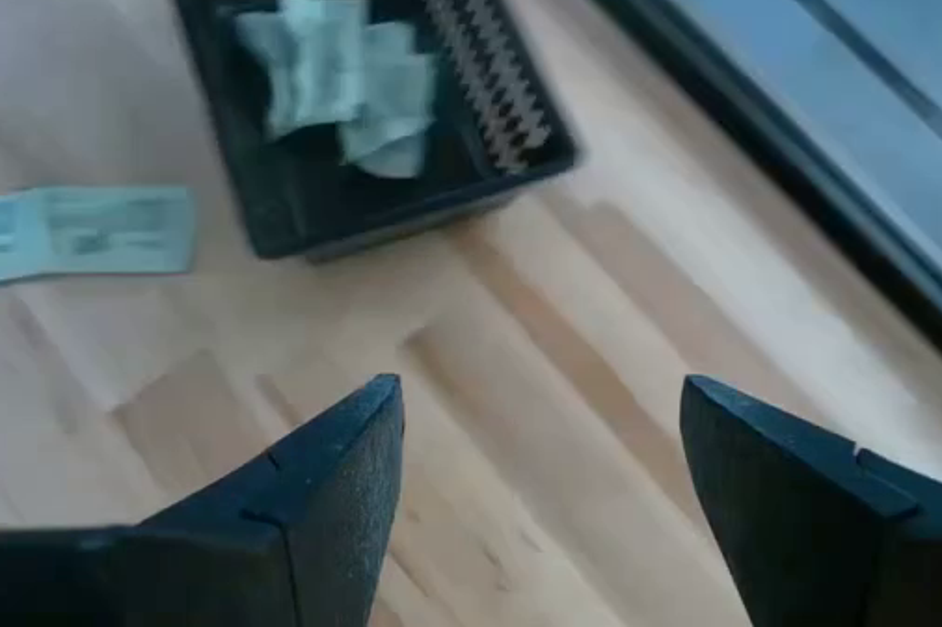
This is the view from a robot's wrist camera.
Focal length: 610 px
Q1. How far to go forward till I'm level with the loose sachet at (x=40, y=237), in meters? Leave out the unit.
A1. 0.12

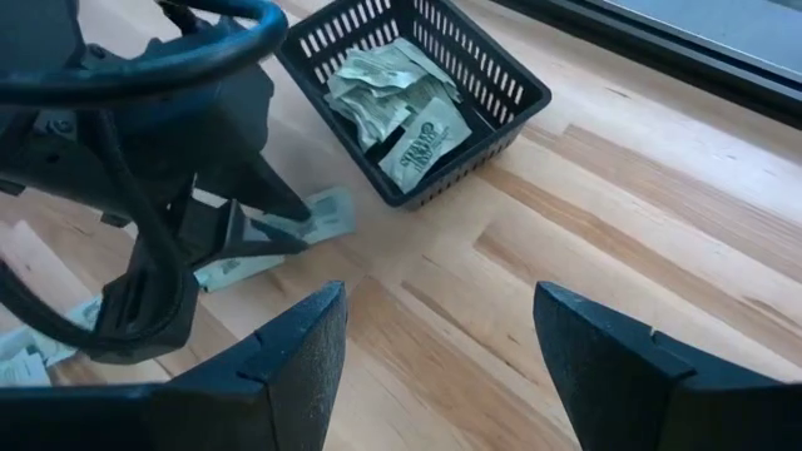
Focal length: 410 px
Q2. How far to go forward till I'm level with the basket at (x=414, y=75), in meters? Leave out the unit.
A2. 0.20

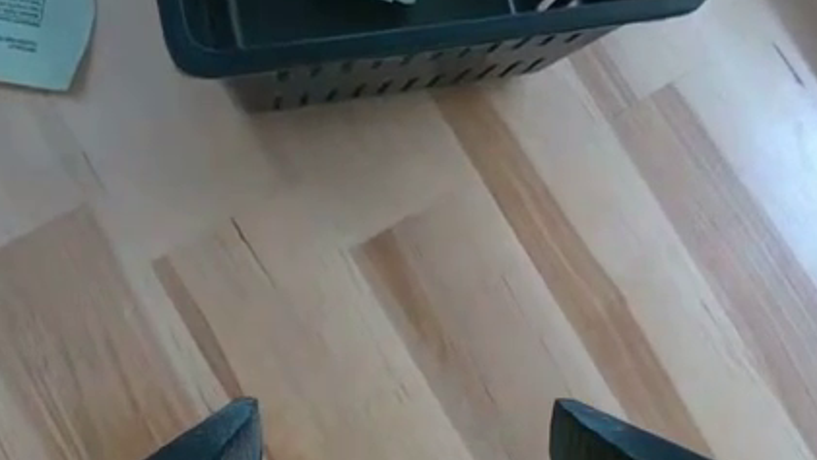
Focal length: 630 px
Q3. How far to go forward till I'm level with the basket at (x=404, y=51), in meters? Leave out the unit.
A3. 0.04

